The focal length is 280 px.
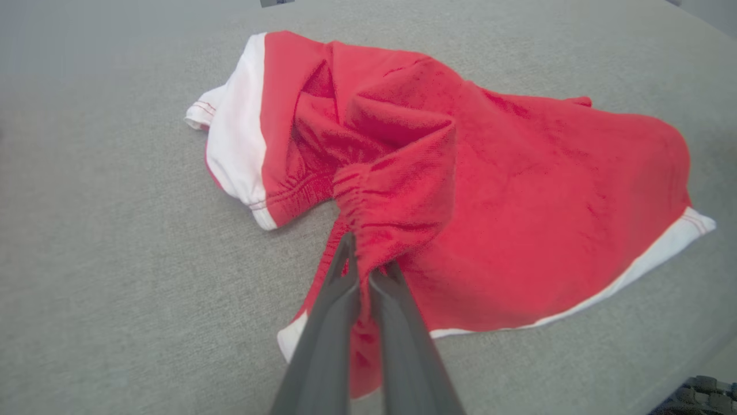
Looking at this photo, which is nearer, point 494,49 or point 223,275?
point 223,275

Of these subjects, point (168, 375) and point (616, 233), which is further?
point (616, 233)

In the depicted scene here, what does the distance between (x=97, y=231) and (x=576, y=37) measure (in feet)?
1.485

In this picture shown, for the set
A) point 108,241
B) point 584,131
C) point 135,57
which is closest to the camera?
point 108,241

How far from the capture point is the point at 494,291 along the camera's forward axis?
0.148m

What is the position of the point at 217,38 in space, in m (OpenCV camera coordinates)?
(-0.151, -0.183, 0.272)

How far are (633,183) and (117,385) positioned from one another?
0.307 m

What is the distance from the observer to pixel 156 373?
5.25 inches

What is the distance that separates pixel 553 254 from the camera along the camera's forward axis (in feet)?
0.537

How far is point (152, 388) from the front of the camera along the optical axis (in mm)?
131

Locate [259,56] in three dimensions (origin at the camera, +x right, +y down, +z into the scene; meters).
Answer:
(-0.080, -0.122, 0.203)

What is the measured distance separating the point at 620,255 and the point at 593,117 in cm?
9.4

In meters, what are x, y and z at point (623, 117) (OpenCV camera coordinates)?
(0.173, -0.072, 0.184)

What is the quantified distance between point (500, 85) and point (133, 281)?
29.6 centimetres

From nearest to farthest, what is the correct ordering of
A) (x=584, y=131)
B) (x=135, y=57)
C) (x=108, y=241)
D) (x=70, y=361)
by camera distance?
(x=70, y=361) < (x=108, y=241) < (x=584, y=131) < (x=135, y=57)

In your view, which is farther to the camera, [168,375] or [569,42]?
[569,42]

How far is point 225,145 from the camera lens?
16.3cm

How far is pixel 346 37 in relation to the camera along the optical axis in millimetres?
269

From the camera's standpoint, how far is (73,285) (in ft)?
0.483

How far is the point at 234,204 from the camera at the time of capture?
0.569ft

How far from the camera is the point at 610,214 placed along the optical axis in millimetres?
169

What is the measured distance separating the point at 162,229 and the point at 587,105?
31.5cm
